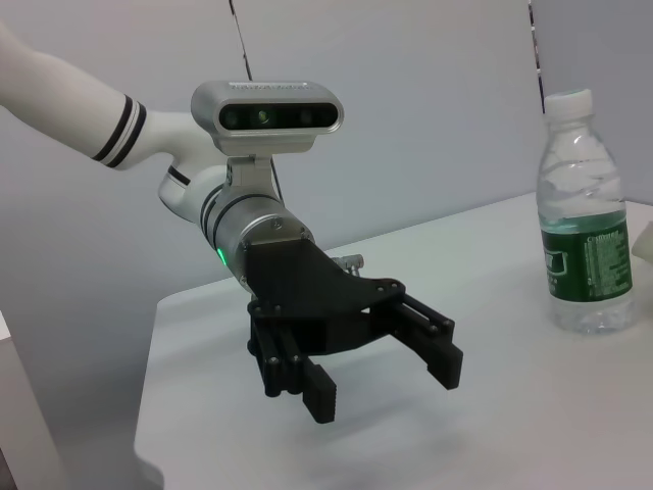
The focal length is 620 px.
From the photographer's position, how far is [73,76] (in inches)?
19.59

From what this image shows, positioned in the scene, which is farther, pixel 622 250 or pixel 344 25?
pixel 344 25

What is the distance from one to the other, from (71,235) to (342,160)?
0.38 metres

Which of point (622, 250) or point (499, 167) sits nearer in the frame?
point (622, 250)

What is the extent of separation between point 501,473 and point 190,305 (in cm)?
51.6

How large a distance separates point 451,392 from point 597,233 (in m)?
0.15

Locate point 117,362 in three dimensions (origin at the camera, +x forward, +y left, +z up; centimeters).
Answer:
(87.6, 30.4, -16.4)

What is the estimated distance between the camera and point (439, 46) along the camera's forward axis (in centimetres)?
86.9

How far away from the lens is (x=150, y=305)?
867 mm

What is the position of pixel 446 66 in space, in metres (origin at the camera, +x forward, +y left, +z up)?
(0.878, -0.159, 0.254)

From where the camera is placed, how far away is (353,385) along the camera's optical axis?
48.0 cm

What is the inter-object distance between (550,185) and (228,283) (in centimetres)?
50.0

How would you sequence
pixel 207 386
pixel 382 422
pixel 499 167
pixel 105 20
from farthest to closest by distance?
pixel 499 167 → pixel 105 20 → pixel 207 386 → pixel 382 422

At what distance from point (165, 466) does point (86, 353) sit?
48.9cm

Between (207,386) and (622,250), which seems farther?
(207,386)

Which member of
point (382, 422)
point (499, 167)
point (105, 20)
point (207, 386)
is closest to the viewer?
point (382, 422)

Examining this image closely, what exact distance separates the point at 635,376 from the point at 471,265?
0.29 meters

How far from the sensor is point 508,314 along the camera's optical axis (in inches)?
21.28

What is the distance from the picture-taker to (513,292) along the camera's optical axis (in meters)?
0.59

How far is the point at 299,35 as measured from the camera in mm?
823

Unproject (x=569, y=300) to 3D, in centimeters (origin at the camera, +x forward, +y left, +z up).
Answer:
(46.7, -17.7, -4.1)

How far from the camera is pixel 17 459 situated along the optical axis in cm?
90.3

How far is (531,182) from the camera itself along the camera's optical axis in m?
0.95
